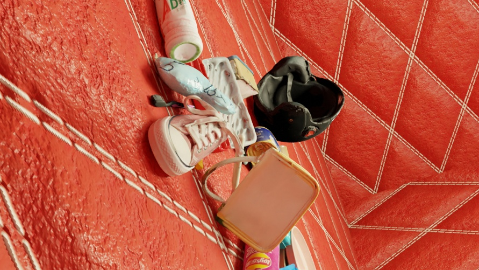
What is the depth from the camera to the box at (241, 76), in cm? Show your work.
Opposite edges: (234, 55), (252, 96)
True size across the view ≈ 10.5 cm
Size in the image = sqrt((252 - 234)^2 + (96 - 55)^2) = 45 px
Focal length ≈ 490 px
Distance = focal length * true size / size in the image = 490 * 10.5 / 45 = 114.3 cm
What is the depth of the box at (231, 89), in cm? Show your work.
Opposite edges: (214, 57), (249, 145)
True size across the view ≈ 19.5 cm
Size in the image = sqrt((249 - 214)^2 + (145 - 57)^2) = 95 px
Distance = focal length * true size / size in the image = 490 * 19.5 / 95 = 100.6 cm
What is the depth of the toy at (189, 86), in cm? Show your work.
Opposite edges: (156, 68), (234, 104)
True size across the view ≈ 14.6 cm
Size in the image = sqrt((234 - 156)^2 + (104 - 68)^2) = 86 px
Distance = focal length * true size / size in the image = 490 * 14.6 / 86 = 83.2 cm
